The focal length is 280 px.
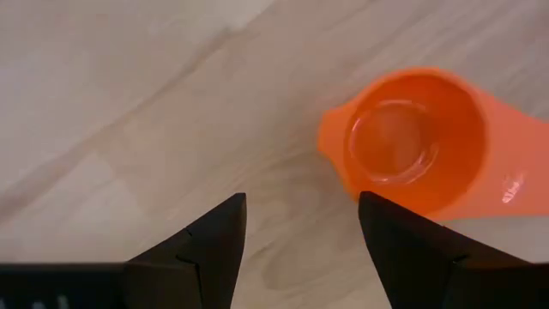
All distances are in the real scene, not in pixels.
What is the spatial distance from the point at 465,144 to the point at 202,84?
0.122m

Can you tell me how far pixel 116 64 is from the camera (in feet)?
0.439

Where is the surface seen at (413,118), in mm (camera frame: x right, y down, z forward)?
(64, -18, 128)

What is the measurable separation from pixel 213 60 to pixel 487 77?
13.0 cm

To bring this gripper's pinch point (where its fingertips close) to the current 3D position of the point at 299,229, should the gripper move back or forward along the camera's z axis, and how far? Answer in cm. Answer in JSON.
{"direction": "forward", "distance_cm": 3.4}

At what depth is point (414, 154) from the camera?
131mm

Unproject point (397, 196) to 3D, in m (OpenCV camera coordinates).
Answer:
(0.056, 0.018, 0.128)

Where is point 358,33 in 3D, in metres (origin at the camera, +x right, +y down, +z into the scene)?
(0.038, -0.058, 0.128)

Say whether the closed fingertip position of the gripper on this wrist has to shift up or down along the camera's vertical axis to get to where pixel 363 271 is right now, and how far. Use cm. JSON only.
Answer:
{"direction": "down", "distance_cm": 4.1}

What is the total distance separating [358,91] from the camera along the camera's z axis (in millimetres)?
132

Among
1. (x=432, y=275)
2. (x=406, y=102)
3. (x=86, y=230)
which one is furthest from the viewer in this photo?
(x=86, y=230)

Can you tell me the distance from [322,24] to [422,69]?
49mm

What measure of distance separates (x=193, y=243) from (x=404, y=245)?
54 millimetres

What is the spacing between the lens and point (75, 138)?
0.459 feet

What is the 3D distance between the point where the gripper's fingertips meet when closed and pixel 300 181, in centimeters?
3.1

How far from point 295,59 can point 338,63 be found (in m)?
0.020

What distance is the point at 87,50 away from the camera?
133mm

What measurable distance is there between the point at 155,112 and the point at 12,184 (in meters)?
0.087

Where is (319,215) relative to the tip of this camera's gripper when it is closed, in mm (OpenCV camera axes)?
(12, 11, 32)

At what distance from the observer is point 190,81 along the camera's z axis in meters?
0.134

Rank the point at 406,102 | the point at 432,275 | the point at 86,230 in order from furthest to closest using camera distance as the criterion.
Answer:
the point at 86,230 → the point at 406,102 → the point at 432,275

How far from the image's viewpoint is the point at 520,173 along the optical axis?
125 millimetres

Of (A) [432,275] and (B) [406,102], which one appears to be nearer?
(A) [432,275]

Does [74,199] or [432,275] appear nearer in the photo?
[432,275]

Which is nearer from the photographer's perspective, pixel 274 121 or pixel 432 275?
pixel 432 275

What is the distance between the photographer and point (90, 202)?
14.5 centimetres

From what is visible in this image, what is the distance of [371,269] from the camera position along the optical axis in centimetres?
14.5
